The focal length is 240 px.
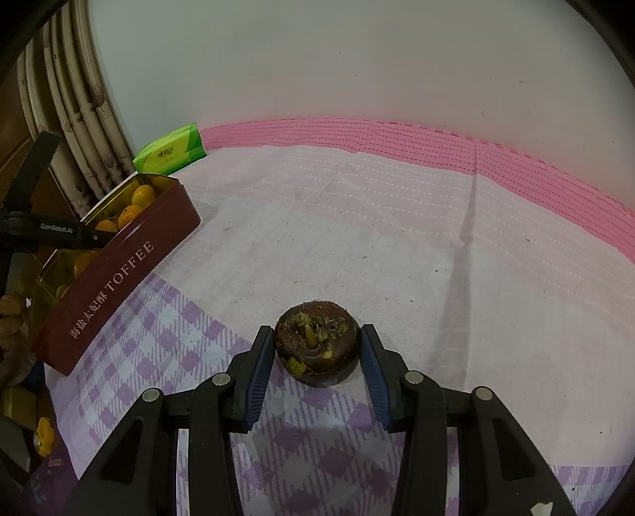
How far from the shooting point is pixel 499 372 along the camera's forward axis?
90 millimetres

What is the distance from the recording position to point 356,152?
0.271m

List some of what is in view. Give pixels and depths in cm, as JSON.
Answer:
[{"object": "dark brown mangosteen", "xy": [316, 341], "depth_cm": 10.3}, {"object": "maroon TOFFEE tin", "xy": [119, 286], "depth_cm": 16.6}]

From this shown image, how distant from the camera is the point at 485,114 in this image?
0.244 metres

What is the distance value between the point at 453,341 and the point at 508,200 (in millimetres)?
175

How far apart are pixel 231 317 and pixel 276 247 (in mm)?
62

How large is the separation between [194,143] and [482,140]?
47.3cm

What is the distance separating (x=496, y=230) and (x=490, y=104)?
0.256 meters

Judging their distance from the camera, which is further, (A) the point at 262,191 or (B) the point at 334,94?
(B) the point at 334,94

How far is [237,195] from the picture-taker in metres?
0.244

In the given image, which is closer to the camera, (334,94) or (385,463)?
(385,463)

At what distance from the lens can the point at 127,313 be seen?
0.159 meters

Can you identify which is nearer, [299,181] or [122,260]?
[122,260]

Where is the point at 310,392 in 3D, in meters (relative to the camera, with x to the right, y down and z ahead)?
(-0.002, 0.061, 0.111)

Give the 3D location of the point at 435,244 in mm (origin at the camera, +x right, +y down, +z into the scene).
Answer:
(85, -18, 157)

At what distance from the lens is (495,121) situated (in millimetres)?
241

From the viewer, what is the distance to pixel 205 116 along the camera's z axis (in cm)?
52.4

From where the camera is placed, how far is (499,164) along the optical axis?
0.733ft
